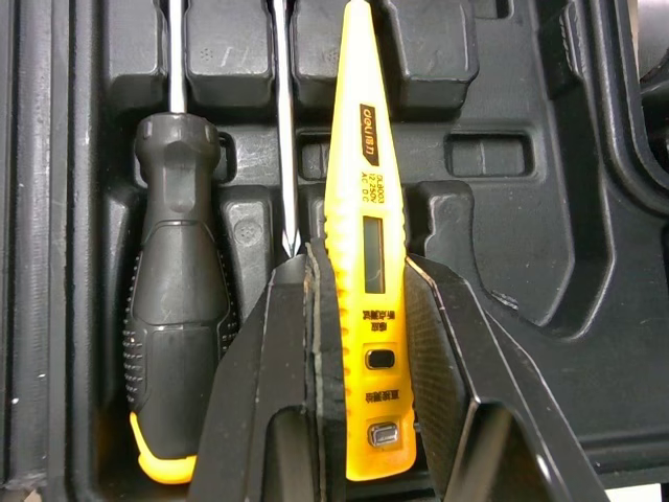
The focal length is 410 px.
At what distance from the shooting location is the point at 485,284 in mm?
122

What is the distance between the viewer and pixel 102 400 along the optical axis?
0.301 ft

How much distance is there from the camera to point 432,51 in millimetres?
108

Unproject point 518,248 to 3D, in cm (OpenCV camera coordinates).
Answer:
(5.6, -0.1, 12.3)

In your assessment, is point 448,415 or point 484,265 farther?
point 484,265

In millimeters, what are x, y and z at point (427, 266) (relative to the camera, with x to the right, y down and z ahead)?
(20, 3, 88)

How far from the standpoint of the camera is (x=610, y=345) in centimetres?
11.9

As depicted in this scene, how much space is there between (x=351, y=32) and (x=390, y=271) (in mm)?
61

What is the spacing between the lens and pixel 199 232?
99 millimetres

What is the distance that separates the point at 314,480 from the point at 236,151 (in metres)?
0.088

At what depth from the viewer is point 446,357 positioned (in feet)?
0.208

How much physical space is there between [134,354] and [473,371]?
0.072 m

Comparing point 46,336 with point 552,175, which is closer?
point 46,336

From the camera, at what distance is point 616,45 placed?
11.0cm

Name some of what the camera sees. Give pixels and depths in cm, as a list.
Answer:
- yellow tester (360, 157): 9.6 cm
- black screwdriver (171, 282): 9.4 cm
- thin shaft (280, 124): 11.2 cm

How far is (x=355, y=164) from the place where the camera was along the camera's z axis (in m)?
0.095

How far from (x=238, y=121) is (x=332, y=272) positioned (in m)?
0.059
